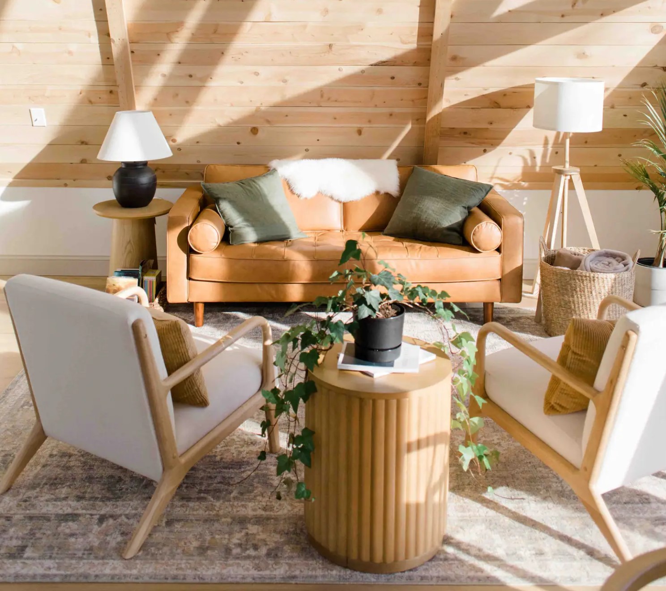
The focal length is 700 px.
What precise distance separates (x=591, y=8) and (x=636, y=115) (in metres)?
0.74

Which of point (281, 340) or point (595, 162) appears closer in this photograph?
point (281, 340)

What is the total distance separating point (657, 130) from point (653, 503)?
8.54 ft

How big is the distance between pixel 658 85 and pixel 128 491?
3951 mm

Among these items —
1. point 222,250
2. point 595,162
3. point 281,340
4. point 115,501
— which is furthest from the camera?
point 595,162

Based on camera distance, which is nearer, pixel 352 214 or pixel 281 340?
pixel 281 340

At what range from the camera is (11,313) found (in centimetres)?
227

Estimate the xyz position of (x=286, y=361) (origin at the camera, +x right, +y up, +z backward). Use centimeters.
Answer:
(-14, -20, -207)

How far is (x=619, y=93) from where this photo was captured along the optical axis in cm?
445

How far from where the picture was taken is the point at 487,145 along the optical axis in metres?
4.55

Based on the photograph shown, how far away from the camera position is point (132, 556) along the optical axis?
2.17 metres

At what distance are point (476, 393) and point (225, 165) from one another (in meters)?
2.47

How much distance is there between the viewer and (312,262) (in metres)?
3.86

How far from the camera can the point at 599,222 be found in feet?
15.4

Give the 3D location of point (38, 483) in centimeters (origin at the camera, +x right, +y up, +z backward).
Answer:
(-107, -68, -253)

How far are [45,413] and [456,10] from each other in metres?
3.30

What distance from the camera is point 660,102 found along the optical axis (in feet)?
14.1

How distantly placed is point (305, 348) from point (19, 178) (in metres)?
3.43

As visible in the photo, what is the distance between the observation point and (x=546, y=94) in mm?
3904

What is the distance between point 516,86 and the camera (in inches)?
174

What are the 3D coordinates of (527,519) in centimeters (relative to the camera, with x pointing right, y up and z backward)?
(66, -76, -236)

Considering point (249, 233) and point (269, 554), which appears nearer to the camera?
point (269, 554)

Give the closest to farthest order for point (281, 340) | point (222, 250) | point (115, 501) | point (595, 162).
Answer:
point (281, 340)
point (115, 501)
point (222, 250)
point (595, 162)
